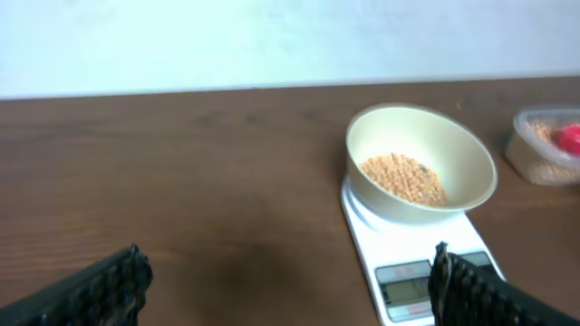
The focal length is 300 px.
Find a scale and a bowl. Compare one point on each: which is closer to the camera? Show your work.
Scale: pixel (395, 244), depth ≈ 33.9 cm
Bowl: pixel (400, 128), depth ≈ 40.2 cm
Depths: 33.9 < 40.2
Closer to the camera: scale
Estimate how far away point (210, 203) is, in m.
0.391
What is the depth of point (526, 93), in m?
0.661
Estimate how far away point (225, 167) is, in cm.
43.8
